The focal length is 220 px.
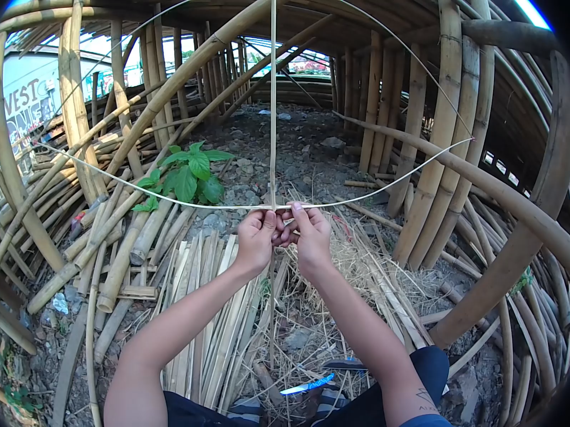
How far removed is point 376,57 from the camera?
3.777 feet

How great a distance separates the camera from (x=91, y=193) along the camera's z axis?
3.129ft

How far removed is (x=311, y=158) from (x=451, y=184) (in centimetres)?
131.0

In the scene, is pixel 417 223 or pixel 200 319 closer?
pixel 200 319

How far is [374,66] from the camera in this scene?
120.7 cm

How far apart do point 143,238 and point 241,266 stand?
2.328 ft

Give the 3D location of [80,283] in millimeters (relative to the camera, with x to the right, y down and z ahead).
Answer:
(-844, 291, 575)

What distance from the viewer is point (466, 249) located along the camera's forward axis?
1017mm

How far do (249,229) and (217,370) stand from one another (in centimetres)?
54.2

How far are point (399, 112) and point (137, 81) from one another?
9469 mm

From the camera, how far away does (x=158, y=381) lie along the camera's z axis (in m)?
0.205

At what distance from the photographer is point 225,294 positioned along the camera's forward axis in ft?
1.033

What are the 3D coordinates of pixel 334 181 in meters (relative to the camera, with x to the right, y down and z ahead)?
(0.360, -0.237, 1.563)

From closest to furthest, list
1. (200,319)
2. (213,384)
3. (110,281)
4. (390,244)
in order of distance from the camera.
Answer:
(200,319) < (213,384) < (110,281) < (390,244)

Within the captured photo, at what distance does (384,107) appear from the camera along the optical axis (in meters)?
1.342

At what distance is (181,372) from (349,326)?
565 millimetres

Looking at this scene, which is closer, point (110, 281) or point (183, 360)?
point (183, 360)

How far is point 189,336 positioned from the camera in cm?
27.5

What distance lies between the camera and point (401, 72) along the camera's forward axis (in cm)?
120.3

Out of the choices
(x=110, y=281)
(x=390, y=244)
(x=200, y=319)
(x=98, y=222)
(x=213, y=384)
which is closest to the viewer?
(x=200, y=319)

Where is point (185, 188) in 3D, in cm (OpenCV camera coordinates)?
(-52.1, -13.4, 106.7)

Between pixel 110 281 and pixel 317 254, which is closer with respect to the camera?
pixel 317 254

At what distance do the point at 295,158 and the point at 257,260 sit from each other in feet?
5.222
